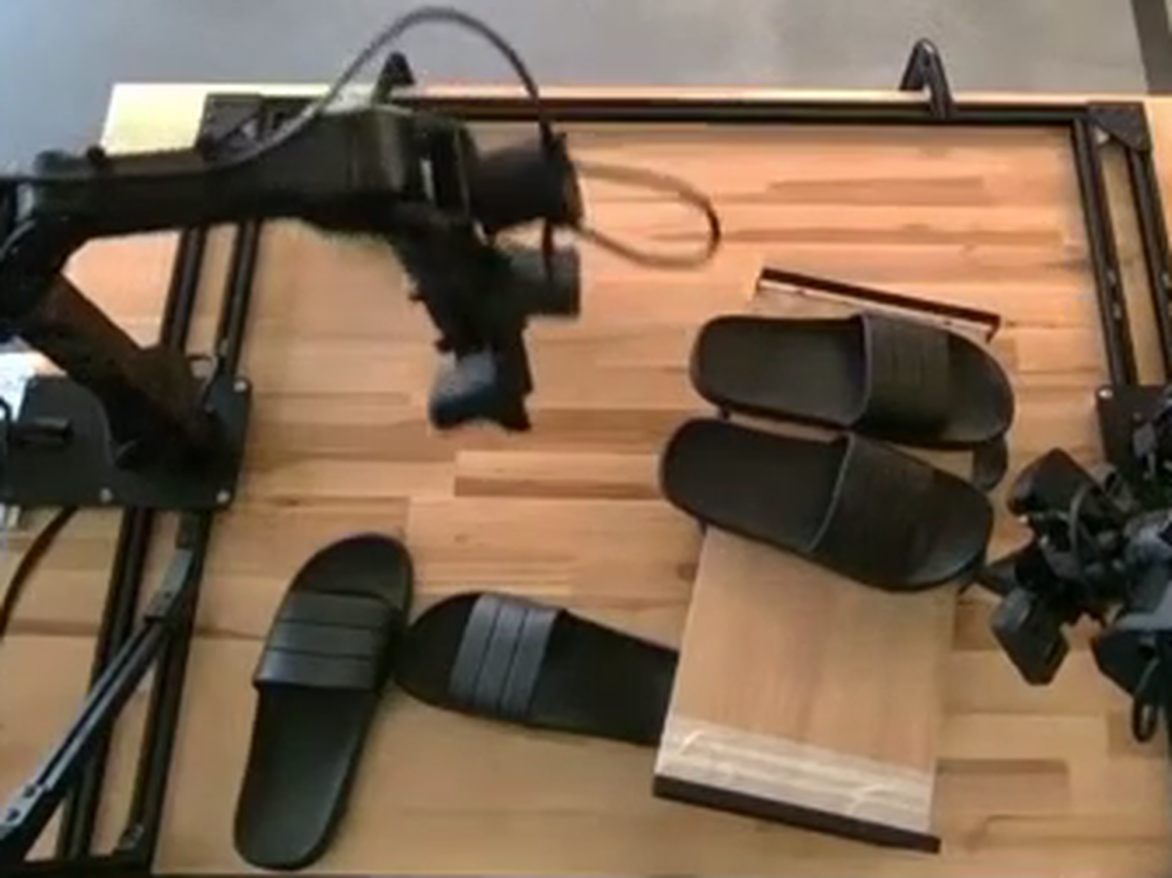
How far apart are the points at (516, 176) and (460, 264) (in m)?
0.077
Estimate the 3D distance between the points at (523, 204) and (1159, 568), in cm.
44.9
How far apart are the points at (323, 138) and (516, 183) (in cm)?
12.2
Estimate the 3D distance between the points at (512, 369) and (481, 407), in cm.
3.2
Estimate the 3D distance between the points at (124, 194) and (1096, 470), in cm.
68.1
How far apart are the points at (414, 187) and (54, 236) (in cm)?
20.8
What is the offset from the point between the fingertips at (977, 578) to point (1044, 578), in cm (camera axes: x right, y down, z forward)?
1.9, -2.3, -9.0
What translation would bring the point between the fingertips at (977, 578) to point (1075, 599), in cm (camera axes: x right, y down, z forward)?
4.0, -0.9, -9.0
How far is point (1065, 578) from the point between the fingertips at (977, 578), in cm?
10.1
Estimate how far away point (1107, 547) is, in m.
0.719
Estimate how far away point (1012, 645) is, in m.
0.717
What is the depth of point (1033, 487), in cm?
73.5
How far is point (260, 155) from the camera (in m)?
0.669
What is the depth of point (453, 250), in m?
0.744
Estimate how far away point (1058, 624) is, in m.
0.729
